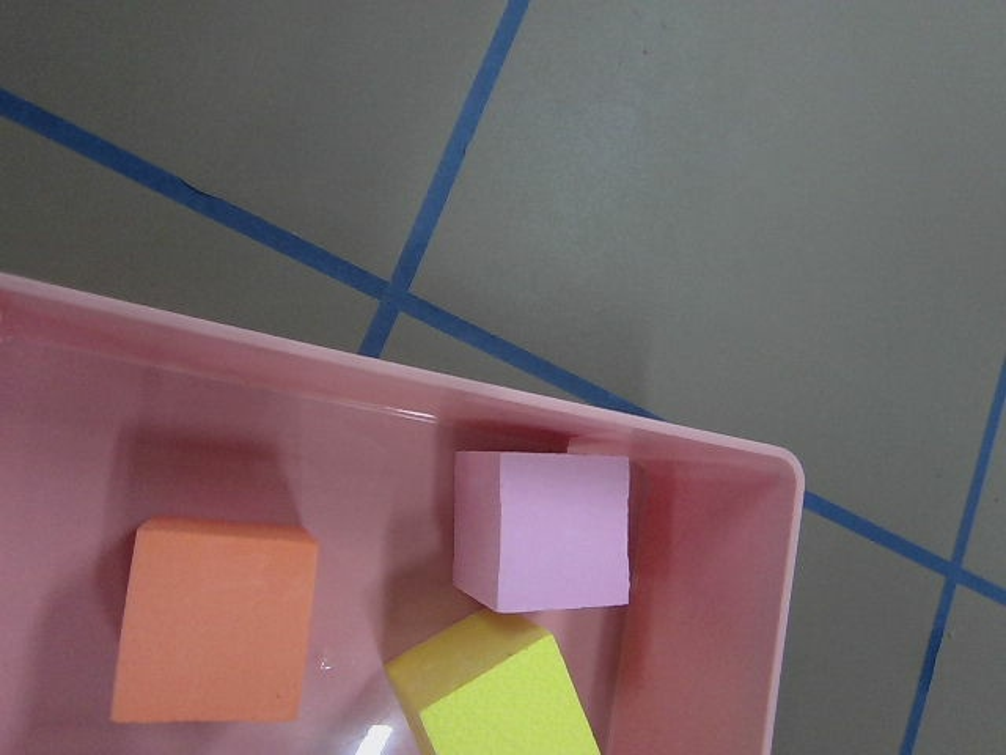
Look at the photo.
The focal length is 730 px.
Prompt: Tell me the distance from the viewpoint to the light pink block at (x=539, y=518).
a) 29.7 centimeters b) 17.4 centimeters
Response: a

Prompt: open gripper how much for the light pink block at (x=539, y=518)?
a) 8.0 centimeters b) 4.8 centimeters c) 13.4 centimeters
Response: a

